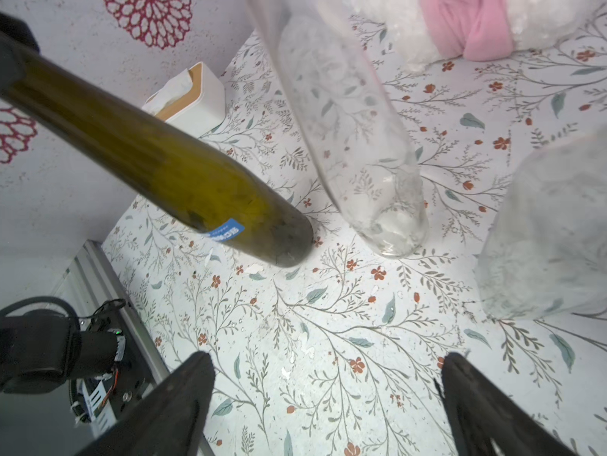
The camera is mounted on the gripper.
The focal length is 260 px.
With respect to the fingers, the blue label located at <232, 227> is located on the left.
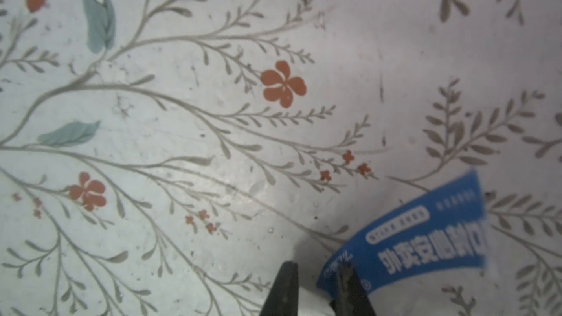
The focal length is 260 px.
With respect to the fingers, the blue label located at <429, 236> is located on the right.
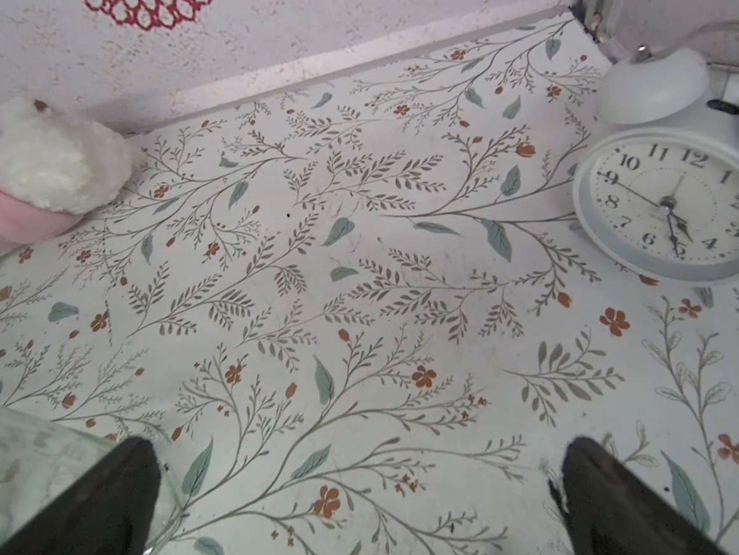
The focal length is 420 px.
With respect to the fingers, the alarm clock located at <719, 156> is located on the right.
